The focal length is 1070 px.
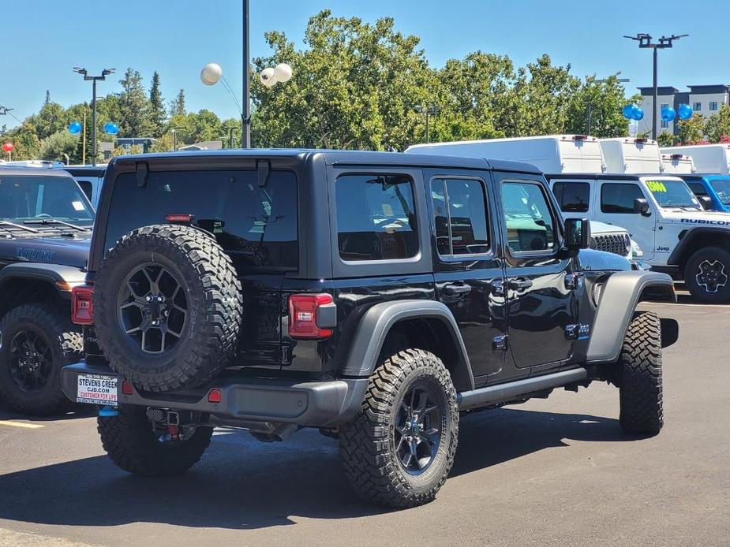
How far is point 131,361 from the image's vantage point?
5.63 m

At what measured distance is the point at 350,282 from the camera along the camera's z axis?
566 centimetres

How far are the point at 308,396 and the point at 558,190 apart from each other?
46.5 feet

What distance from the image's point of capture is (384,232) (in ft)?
19.8

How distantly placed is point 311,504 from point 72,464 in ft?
6.36

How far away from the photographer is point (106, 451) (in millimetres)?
6859

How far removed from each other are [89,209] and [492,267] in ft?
17.2

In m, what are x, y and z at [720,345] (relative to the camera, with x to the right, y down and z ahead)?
(4.31, 0.88, 13.04)

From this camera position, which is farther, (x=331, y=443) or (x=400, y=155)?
(x=331, y=443)

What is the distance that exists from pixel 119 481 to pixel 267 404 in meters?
1.73

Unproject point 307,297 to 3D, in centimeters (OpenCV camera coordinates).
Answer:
(-29, 12, 547)

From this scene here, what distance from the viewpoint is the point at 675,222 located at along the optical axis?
18.1 metres

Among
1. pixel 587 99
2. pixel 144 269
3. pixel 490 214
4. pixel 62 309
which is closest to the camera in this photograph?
pixel 144 269

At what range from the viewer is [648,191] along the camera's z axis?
1847cm

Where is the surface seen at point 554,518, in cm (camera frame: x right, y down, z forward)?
(101, 130, 571)

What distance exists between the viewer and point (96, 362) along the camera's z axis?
6246mm

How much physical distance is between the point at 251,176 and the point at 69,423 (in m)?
3.71

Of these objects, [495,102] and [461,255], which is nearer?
[461,255]

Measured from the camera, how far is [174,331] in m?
5.60

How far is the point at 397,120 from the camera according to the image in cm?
5406

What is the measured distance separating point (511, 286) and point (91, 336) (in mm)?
2612

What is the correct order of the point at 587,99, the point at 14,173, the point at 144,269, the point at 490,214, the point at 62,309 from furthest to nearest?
the point at 587,99 → the point at 14,173 → the point at 62,309 → the point at 490,214 → the point at 144,269
